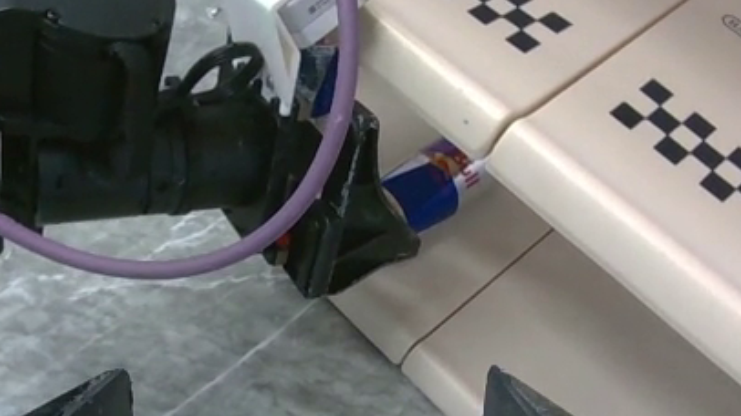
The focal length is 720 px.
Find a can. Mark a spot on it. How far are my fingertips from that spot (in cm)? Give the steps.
Where the fingertips would meet: at (304, 389), depth ≈ 14.9 cm
Can: at (431, 185), depth ≈ 48.7 cm
Ahead = object depth − fingertip depth = 48.7 − 14.9 = 33.8 cm
Right of the fingertips ≈ 7.4 cm
Down from the fingertips ≈ -9.6 cm
Distance = √(ahead² + right² + down²) = √(33.8² + 7.4² + (-9.6)²) = 35.9 cm
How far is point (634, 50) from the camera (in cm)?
33.9
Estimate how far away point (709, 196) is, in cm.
29.7
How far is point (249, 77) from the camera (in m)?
0.338
